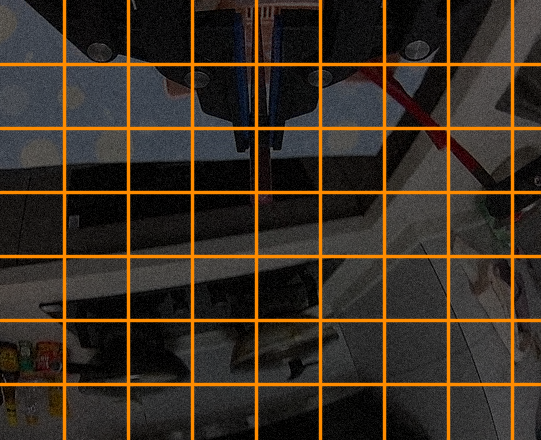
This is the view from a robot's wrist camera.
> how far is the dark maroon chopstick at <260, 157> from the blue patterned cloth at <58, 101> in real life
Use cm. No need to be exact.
33 cm.
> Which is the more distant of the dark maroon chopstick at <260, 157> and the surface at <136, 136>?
The surface at <136, 136>.
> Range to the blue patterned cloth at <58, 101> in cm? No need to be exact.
29 cm.
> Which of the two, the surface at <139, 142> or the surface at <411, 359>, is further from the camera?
The surface at <411, 359>.
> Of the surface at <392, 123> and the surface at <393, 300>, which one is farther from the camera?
The surface at <393, 300>.
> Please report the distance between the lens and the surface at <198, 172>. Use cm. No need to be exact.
73 cm.
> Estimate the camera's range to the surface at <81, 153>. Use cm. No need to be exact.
35 cm.
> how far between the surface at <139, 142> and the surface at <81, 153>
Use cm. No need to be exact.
8 cm.
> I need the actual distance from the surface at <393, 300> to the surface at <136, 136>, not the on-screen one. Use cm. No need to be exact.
81 cm.
